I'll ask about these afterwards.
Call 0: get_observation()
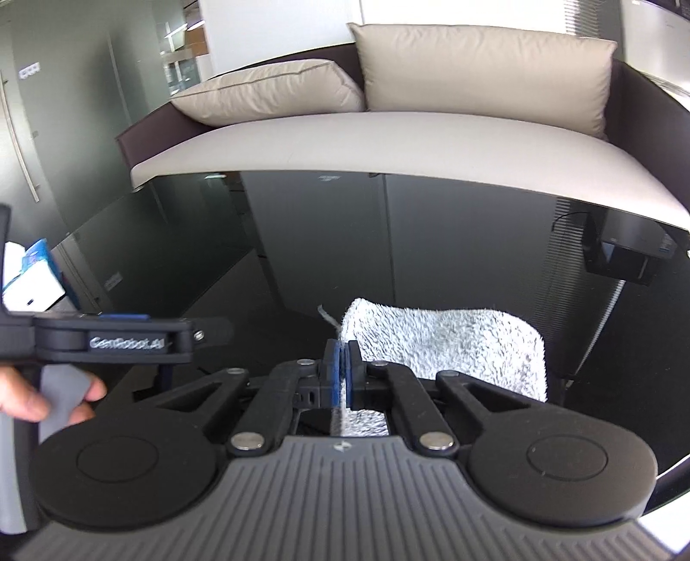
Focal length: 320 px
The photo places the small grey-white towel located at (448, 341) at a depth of 16.6 centimetres.
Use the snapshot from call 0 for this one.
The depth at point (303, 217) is 40.7 centimetres.
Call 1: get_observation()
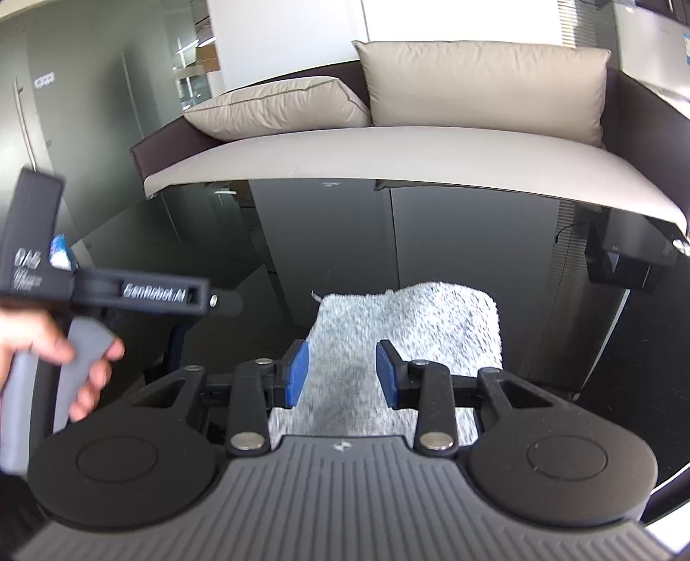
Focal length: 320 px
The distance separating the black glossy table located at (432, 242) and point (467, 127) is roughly 89.8 centimetres.
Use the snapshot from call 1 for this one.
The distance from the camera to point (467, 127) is 101.2 centimetres.
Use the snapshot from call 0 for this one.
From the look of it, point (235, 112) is 128.7 centimetres from the camera.
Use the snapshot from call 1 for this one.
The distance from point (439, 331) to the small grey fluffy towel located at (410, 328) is 1.9 centimetres.
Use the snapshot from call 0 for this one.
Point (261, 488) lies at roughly 4.4 centimetres from the camera.
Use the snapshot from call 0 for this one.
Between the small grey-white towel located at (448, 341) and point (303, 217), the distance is 28.6 centimetres.
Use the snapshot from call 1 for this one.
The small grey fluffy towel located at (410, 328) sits 20.5 centimetres from the camera.
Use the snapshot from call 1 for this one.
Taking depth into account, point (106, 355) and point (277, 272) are 20.4 centimetres apart.
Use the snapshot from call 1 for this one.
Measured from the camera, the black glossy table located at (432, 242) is 34.3 centimetres away.
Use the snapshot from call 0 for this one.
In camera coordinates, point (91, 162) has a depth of 209.5 centimetres.
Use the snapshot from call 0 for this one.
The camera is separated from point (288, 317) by 26.6 centimetres.
